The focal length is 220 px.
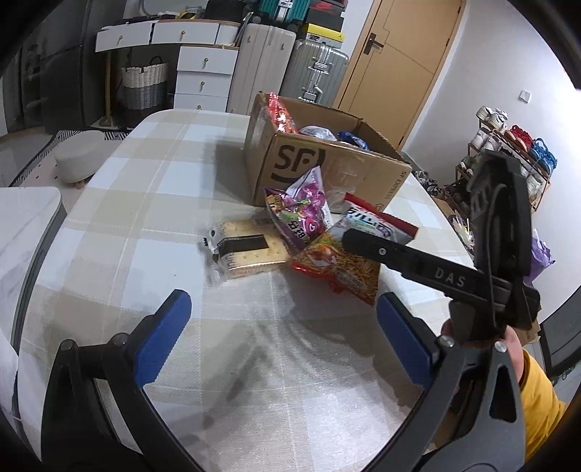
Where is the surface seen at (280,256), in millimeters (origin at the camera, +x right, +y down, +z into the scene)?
(-3, 27, 219)

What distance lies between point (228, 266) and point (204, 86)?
1.36 metres

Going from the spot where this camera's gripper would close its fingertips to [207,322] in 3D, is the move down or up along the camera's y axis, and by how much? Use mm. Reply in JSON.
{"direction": "down", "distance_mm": 42}

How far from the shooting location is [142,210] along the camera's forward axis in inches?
8.89

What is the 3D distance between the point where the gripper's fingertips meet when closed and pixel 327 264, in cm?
7.3

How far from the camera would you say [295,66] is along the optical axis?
1.07m

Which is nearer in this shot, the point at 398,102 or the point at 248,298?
the point at 248,298

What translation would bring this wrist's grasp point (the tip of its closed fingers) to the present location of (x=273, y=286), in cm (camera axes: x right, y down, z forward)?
(-0.9, 2.0, 7.9)

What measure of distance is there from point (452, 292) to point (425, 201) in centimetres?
41.3

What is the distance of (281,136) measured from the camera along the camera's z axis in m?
0.22

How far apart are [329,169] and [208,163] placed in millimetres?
182

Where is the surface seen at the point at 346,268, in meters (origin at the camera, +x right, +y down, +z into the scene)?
(0.054, 0.034, 0.185)

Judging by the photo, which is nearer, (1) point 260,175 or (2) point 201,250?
(2) point 201,250

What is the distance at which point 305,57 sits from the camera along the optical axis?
3.356 feet

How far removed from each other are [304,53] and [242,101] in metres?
0.49

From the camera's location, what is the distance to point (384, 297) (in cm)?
10.1

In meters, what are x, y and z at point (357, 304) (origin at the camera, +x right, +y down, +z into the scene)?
(0.077, 0.078, 0.217)

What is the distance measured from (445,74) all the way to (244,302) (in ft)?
9.07

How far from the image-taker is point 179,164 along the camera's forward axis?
0.30 meters

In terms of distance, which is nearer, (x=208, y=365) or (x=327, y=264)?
(x=208, y=365)

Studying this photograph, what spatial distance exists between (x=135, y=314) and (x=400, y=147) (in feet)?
8.86

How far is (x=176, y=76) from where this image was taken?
3.468 feet

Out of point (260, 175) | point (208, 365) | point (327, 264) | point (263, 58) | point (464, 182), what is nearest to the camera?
point (208, 365)

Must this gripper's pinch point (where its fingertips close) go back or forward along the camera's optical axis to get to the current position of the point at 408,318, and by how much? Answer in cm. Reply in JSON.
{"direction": "back", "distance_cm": 5.0}

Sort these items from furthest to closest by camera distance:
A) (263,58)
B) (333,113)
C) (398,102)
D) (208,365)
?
(398,102) > (263,58) > (333,113) > (208,365)

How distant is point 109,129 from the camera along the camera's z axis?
1121 millimetres

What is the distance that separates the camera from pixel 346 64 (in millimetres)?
1068
